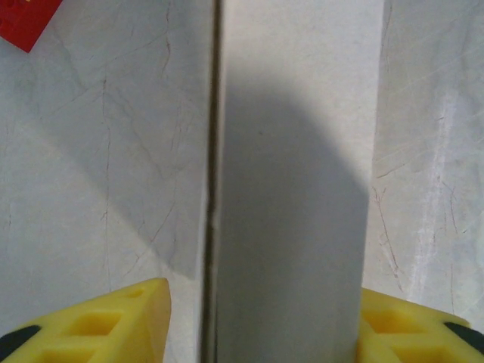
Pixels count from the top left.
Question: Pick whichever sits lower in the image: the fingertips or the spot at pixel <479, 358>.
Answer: The spot at pixel <479, 358>.

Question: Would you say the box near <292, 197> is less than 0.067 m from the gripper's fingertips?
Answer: Yep.

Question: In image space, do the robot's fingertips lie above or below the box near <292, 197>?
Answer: Below.

